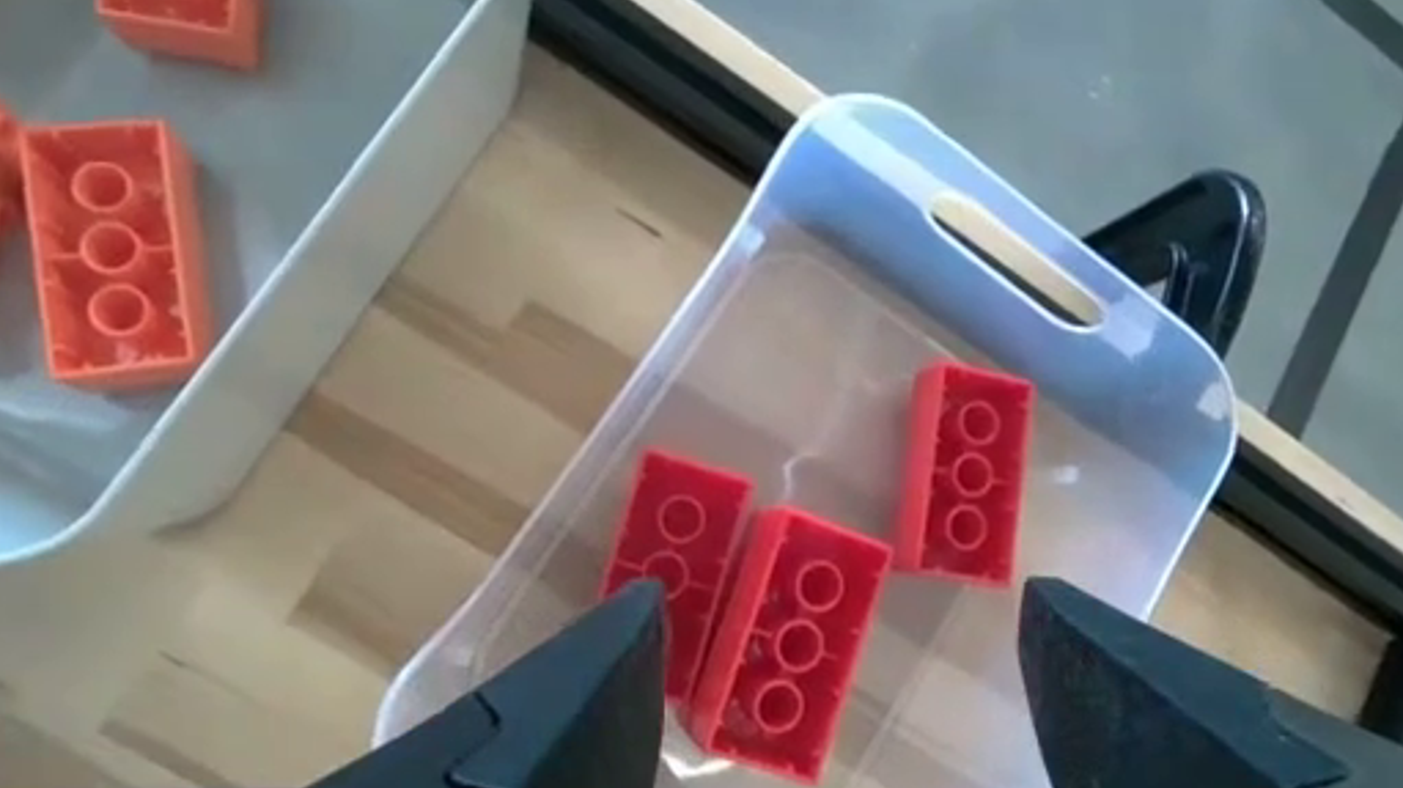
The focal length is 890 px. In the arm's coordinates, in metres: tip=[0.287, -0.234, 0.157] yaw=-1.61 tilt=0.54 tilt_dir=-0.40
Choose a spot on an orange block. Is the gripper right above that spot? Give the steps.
Orange block: at (188, 23)
Going straight down, the gripper lands at: (702, 601)
Error right in the image ≈ -0.140 m
Error up in the image ≈ 0.151 m
Image right, in the arm's axes = (cos(yaw), sin(yaw)) = (cos(-1.61), sin(-1.61)) = (-0.039, -0.999)
Image up, in the arm's axes = (-sin(yaw), cos(yaw)) = (0.999, -0.039)
Move = error right × image right + error up × image up = -0.140 × (-0.039, -0.999) + 0.151 × (0.999, -0.039) = (0.156, 0.134) m
New position = tip + move = (0.287, -0.234) + (0.156, 0.134) = (0.443, -0.100) m
Distance to move = √(0.156² + 0.134²) = 0.206 m
Lined up (within 0.02 m)? 0.206 ≥ 0.02, so no
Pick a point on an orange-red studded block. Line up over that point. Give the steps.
Orange-red studded block: at (113, 226)
Going straight down, the gripper lands at: (702, 601)
Error right in the image ≈ -0.151 m
Error up in the image ≈ 0.092 m
Image right, in the arm's axes = (cos(yaw), sin(yaw)) = (cos(-1.61), sin(-1.61)) = (-0.039, -0.999)
Image up, in the arm's axes = (-sin(yaw), cos(yaw)) = (0.999, -0.039)
Move = error right × image right + error up × image up = -0.151 × (-0.039, -0.999) + 0.092 × (0.999, -0.039) = (0.098, 0.147) m
New position = tip + move = (0.287, -0.234) + (0.098, 0.147) = (0.385, -0.087) m
Distance to move = √(0.098² + 0.147²) = 0.177 m
Lined up already (within 0.02 m)? 0.177 ≥ 0.02, so no
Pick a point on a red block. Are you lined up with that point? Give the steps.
Red block: at (786, 649)
Going straight down, the gripper lands at: (702, 601)
Error right in the image ≈ 0.021 m
Error up in the image ≈ -0.013 m
Image right, in the arm's axes = (cos(yaw), sin(yaw)) = (cos(-1.61), sin(-1.61)) = (-0.039, -0.999)
Image up, in the arm's axes = (-sin(yaw), cos(yaw)) = (0.999, -0.039)
Move = error right × image right + error up × image up = 0.021 × (-0.039, -0.999) + (-0.013) × (0.999, -0.039) = (-0.014, -0.020) m
New position = tip + move = (0.287, -0.234) + (-0.014, -0.020) = (0.273, -0.254) m
Distance to move = √((-0.014)² + (-0.020)²) = 0.024 m
Lined up (within 0.02 m)? 0.024 ≥ 0.02, so no
